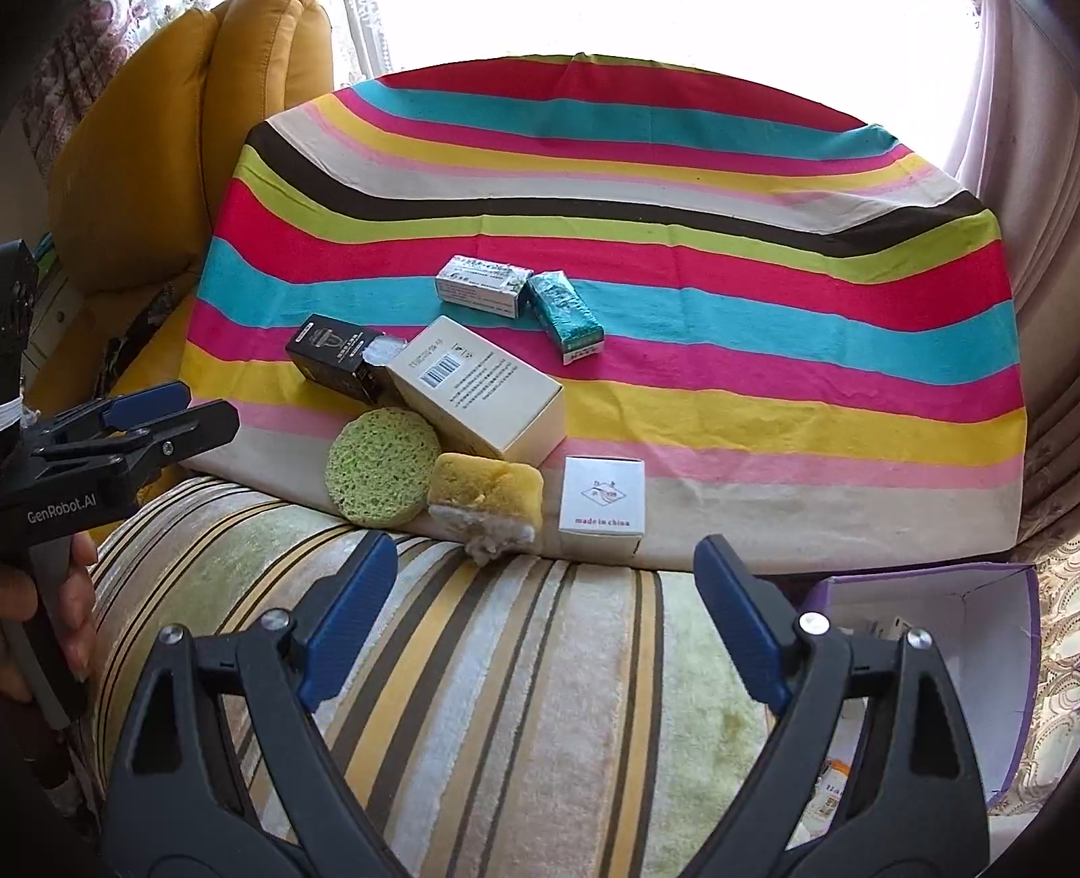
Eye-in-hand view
(1) Trimming the picture strip by strip from its bottom, does the yellow sponge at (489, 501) survive longer than the teal packet at (568, 321)?
Solution: no
(2) Which would a lidar pulse from the camera bounce back from later: the teal packet at (568, 321) or the yellow sponge?
Solution: the teal packet
(3) Suppose the yellow sponge were placed in the teal packet at (568, 321)'s spot. Would it appear smaller in the camera image than it does now?
Solution: yes
